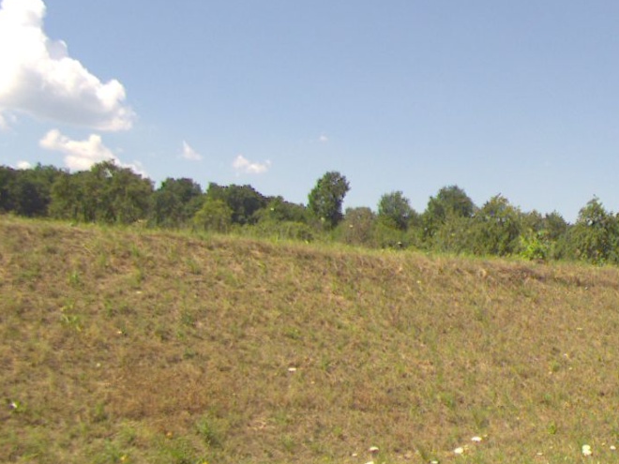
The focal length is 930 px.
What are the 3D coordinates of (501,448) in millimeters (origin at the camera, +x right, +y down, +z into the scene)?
(2456, 2682, 11618)

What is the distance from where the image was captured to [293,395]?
1177 centimetres

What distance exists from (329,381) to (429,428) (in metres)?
1.45

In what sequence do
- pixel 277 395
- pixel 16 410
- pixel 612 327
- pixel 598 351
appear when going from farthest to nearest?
pixel 612 327 → pixel 598 351 → pixel 277 395 → pixel 16 410

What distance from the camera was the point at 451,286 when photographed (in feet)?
52.6

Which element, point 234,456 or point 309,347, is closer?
point 234,456

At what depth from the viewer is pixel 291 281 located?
1442 centimetres

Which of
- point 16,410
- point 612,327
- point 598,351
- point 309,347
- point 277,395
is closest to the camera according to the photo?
point 16,410

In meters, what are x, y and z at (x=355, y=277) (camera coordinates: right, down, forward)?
(0.77, 0.72, 15.21)

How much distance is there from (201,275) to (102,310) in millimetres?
1890

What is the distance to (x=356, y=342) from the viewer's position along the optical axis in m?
13.4

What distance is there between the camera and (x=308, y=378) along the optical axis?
40.1 feet

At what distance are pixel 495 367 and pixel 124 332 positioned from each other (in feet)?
18.3

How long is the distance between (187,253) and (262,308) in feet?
4.65

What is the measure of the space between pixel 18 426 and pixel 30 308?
1.99m

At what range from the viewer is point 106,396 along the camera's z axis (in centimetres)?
1075

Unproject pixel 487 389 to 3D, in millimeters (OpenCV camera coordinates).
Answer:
(2611, 2221, 13393)

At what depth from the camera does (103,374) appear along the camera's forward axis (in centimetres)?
1110

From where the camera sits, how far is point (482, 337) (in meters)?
14.8

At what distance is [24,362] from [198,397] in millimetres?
1885

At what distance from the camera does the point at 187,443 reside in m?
10.3

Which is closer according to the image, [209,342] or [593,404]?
[209,342]
